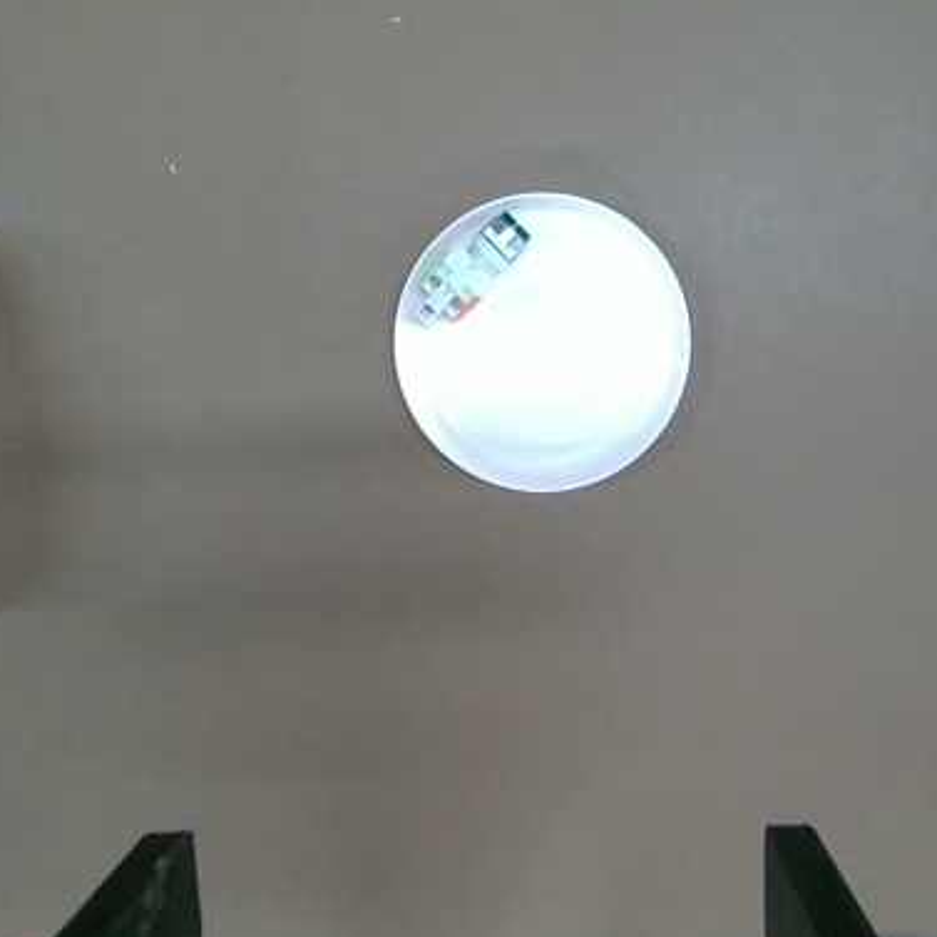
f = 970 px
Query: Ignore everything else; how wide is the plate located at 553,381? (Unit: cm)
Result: ~18.3 cm
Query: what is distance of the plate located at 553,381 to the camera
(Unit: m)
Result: ~0.615 m
